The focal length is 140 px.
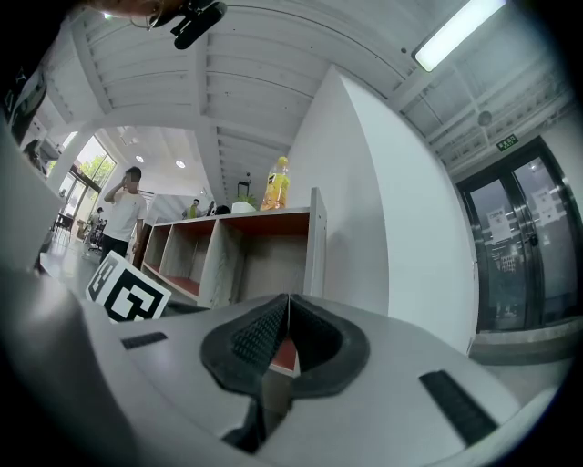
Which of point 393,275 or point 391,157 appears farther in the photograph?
point 391,157

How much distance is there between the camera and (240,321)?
0.211ft

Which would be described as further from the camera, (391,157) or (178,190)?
(178,190)

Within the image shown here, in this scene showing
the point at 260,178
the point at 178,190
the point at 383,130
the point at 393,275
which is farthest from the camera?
the point at 178,190

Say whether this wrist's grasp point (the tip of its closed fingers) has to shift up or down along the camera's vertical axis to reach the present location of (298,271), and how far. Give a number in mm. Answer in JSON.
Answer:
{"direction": "down", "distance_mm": 54}

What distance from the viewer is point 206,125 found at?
4.560 ft

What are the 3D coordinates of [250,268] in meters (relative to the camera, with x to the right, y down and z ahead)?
(-0.126, 0.118, 0.401)

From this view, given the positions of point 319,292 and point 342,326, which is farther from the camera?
point 319,292

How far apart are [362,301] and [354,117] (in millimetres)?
580

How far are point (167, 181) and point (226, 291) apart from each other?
16.433ft

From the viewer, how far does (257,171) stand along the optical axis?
2.53 meters

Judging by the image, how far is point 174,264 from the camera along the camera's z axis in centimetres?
44.7

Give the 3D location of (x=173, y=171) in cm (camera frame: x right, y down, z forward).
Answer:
(-325.6, -162.2, 294.3)

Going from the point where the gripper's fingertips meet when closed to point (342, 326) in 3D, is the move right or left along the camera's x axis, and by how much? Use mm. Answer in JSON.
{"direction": "right", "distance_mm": 34}

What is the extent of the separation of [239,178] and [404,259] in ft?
10.21

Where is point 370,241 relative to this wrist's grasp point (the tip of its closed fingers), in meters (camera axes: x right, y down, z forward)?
(0.171, -0.029, 0.157)

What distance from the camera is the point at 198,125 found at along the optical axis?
1.35 metres

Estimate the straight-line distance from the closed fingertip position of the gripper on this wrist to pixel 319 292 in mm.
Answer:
173

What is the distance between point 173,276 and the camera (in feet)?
1.41

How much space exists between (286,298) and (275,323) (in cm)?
2.1

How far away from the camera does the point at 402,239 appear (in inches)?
9.44

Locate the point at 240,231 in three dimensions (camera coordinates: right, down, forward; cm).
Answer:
(-15.5, 0.4, 40.8)

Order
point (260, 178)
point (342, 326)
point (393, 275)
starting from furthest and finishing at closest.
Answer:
point (260, 178) > point (393, 275) > point (342, 326)

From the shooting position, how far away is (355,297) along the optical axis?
259mm

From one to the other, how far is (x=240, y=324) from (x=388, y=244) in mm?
262

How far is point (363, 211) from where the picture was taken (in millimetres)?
300

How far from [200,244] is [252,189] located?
2815 millimetres
